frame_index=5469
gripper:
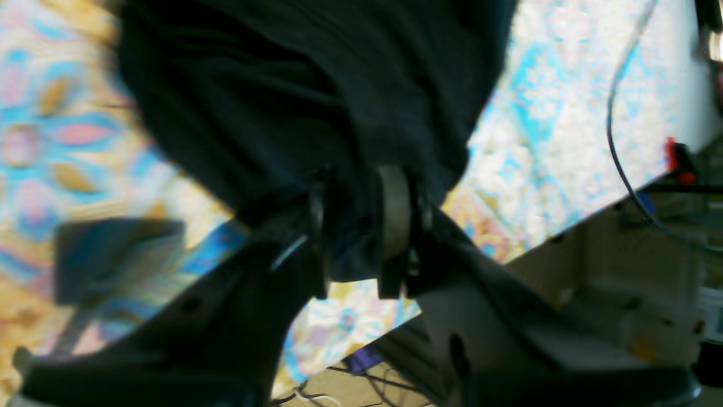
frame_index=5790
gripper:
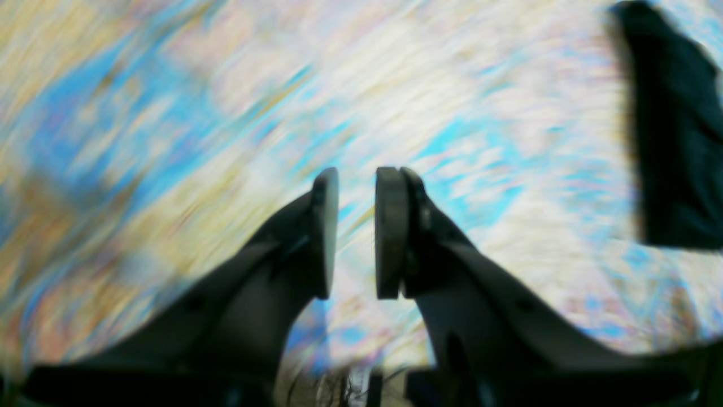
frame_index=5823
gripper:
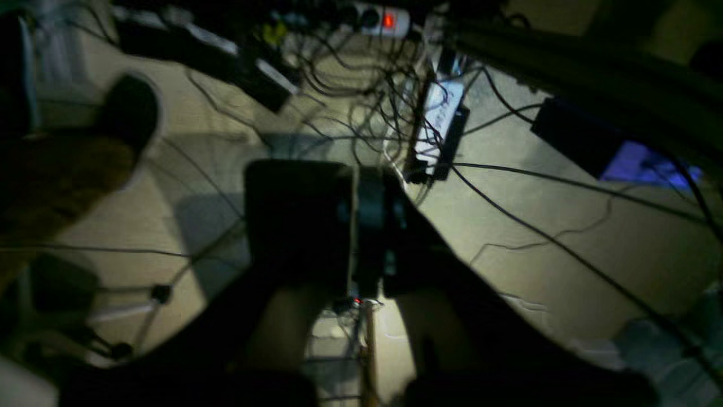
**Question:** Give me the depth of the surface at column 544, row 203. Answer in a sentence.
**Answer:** From the lens, the surface at column 544, row 203 is about 74.2 centimeters away.

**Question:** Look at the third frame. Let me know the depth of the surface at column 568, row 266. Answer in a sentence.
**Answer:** The distance from the camera to the surface at column 568, row 266 is 87.3 centimeters.

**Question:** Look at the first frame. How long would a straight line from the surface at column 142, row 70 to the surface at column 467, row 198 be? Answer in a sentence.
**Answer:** A string stretched from the surface at column 142, row 70 to the surface at column 467, row 198 would measure 22.4 centimeters.

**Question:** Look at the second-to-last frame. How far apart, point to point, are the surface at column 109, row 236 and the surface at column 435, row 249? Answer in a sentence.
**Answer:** As the crow flies, the surface at column 109, row 236 to the surface at column 435, row 249 is 18.8 centimeters.

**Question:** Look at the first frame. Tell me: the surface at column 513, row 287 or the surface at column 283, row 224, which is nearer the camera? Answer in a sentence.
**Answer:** Measured from the camera, the closer of the surface at column 513, row 287 and the surface at column 283, row 224 is the surface at column 513, row 287.

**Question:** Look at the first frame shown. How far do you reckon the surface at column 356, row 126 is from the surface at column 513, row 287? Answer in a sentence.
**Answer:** The actual distance between the surface at column 356, row 126 and the surface at column 513, row 287 is close to 12.7 centimeters.

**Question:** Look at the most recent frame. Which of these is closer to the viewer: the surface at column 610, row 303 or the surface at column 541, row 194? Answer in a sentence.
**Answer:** In the depth comparison of the surface at column 610, row 303 and the surface at column 541, row 194, the closer one is the surface at column 541, row 194.

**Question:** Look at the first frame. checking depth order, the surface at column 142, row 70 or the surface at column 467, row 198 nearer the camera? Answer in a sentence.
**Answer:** Weighing the surface at column 142, row 70 against the surface at column 467, row 198 for camera distance, the nearer is the surface at column 142, row 70.

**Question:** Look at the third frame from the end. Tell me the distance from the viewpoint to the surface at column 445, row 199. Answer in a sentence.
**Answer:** The surface at column 445, row 199 has a depth from the camera of 22.6 centimeters.

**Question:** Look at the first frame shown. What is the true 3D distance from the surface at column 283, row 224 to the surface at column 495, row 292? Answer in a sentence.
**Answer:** A string stretched from the surface at column 283, row 224 to the surface at column 495, row 292 would measure 5.8 centimeters.

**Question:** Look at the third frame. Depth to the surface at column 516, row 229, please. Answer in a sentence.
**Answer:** The estimated depth of the surface at column 516, row 229 from the camera is 77.7 centimeters.

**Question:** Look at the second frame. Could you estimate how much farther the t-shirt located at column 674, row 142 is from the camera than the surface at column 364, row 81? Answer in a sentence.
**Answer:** Subtracting the depth of the surface at column 364, row 81 from that of the t-shirt located at column 674, row 142 gives 8.3 centimeters.

